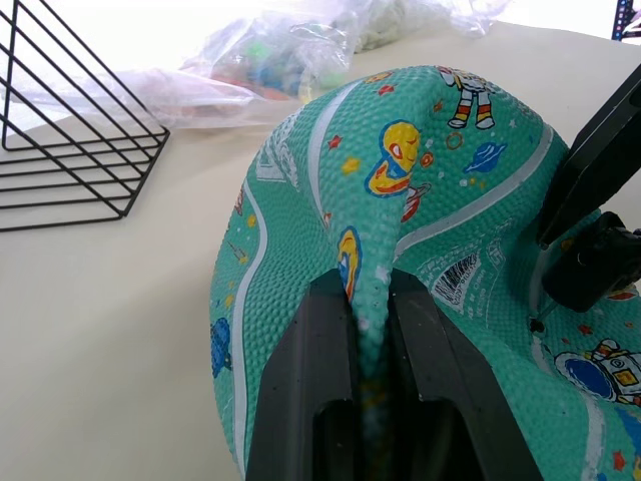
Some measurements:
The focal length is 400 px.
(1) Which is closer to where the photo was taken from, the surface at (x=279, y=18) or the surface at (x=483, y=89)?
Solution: The surface at (x=483, y=89), it seems.
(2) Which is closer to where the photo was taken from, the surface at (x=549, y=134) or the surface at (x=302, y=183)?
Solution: The surface at (x=302, y=183), it seems.
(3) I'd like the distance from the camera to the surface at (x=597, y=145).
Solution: 13.3 cm or so.
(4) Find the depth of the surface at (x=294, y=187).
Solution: It's roughly 12.4 cm from the lens.
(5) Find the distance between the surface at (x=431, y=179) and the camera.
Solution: Estimated at 11.8 cm.
